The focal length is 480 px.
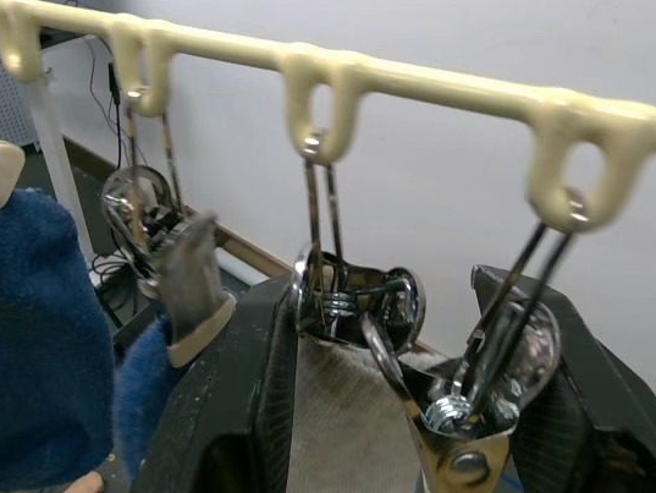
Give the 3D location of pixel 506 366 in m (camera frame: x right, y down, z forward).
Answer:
(0.027, 0.018, 0.072)

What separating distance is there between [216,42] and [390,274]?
5.5 cm

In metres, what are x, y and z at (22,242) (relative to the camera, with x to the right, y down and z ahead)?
(-0.110, -0.001, 0.175)

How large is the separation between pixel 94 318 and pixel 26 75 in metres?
0.128

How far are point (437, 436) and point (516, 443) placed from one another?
1.5 centimetres

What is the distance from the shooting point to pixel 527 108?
0.064m

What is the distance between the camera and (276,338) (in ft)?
0.250

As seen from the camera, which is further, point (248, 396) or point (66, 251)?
point (66, 251)

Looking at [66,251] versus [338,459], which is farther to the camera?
[66,251]

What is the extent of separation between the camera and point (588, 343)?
0.070 meters

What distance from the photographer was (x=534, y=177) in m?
0.065

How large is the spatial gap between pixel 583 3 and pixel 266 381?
723 mm

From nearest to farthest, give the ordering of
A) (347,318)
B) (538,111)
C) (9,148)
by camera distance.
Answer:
(538,111) → (347,318) → (9,148)

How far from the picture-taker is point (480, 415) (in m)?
0.070

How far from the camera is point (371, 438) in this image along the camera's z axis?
10.9 cm

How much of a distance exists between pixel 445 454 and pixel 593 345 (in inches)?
1.08

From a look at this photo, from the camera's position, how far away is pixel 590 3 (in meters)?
0.598

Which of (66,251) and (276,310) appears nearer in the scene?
(276,310)

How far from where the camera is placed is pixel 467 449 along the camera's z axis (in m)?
0.069

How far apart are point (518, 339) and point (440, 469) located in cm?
2.3

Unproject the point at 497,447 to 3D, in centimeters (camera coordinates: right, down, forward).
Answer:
(2.5, 2.9, 6.9)

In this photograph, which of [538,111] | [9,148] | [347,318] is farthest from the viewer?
[9,148]

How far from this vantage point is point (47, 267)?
186 millimetres
